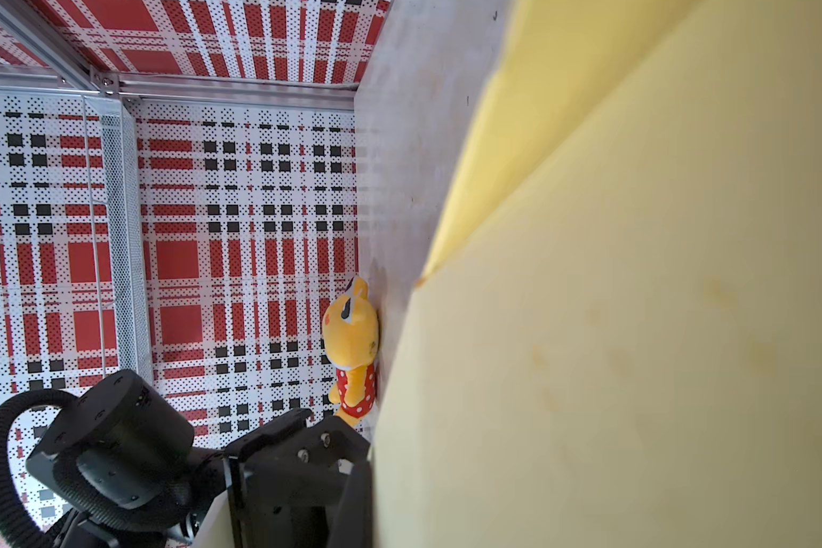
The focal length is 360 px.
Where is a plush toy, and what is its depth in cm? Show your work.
Pixel: (349, 319)
Edges: (326, 351), (376, 351)
Span in pixels = 376 - 326 = 50 px
Actual span ≈ 7.2 cm
Depth = focal length × actual span / span in pixels = 360 × 7.2 / 50 = 51.8 cm
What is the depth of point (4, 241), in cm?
61.4
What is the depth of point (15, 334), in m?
0.62
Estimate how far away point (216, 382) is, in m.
0.70
